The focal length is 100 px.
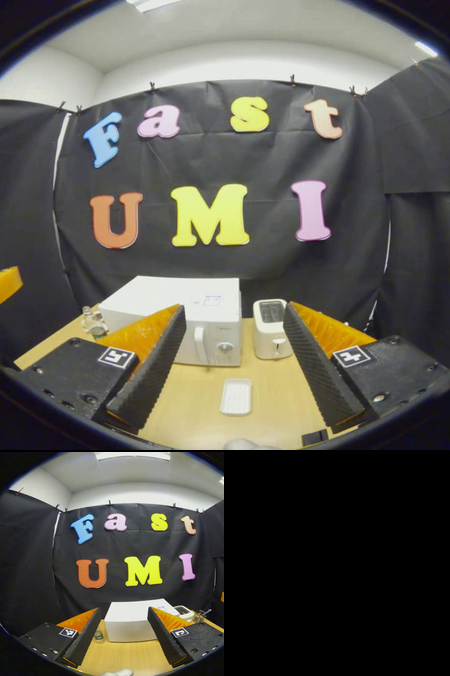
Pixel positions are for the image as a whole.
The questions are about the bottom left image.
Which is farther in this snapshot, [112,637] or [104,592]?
[104,592]

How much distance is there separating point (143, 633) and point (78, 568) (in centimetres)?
76.1

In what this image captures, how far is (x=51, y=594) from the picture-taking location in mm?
750

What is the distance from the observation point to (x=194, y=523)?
29.36 inches

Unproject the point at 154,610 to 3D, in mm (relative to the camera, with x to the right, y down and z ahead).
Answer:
(63, 82, 127)

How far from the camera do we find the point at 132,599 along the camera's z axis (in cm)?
80.6

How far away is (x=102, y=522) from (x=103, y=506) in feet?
0.84

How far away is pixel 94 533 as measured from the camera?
2.916 ft

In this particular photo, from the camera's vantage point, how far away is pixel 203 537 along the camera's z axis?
0.69 m

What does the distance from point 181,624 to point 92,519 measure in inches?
41.62

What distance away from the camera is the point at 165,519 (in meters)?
0.84

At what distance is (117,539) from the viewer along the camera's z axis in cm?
86.0

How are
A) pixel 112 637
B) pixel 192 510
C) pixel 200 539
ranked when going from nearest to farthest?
1. pixel 112 637
2. pixel 200 539
3. pixel 192 510

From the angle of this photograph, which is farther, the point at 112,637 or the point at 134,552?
the point at 134,552

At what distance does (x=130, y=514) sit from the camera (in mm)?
879

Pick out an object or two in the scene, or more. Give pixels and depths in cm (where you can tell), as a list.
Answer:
- bottle (98,635): 39.0 cm
- microwave (132,620): 38.3 cm
- table (121,656)

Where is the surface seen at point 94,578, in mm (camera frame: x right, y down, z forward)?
(-153, 139, 853)

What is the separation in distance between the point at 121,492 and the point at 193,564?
1.26 meters
